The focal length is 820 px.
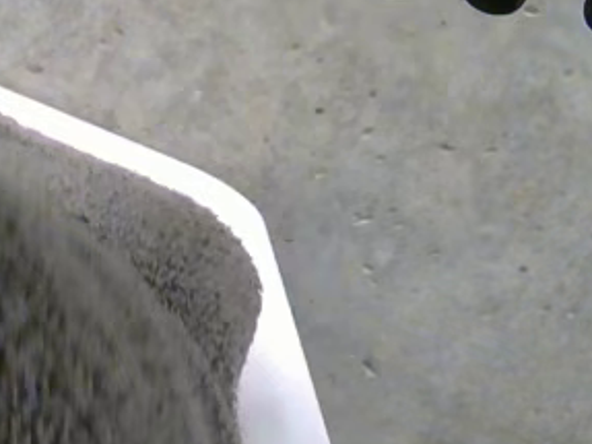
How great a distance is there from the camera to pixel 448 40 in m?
0.526

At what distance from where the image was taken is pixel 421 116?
1.779 ft

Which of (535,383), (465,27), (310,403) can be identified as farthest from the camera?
(535,383)

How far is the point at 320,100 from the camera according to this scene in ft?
1.733

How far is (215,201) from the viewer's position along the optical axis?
48.8cm

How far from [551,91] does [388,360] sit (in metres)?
0.219

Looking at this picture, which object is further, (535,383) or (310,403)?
(535,383)

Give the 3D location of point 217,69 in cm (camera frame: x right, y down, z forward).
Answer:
(-4.9, -9.4, 51.2)

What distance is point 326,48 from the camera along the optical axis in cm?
51.7

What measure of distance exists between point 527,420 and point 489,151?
228mm

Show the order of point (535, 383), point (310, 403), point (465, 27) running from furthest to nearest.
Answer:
point (535, 383) → point (465, 27) → point (310, 403)

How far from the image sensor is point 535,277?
23.57 inches

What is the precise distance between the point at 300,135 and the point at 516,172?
15.2 cm

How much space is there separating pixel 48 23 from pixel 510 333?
389mm

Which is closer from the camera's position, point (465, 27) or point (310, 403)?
point (310, 403)

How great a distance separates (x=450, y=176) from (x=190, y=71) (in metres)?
0.188

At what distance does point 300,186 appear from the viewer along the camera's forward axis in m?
0.547

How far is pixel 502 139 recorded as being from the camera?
1.823ft

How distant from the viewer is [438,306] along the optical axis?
0.597 meters

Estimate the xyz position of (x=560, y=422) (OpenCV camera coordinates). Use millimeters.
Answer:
(210, 160, 651)

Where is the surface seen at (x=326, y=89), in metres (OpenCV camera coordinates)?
(0.019, -0.083, 0.527)

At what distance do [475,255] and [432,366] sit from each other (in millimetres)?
93
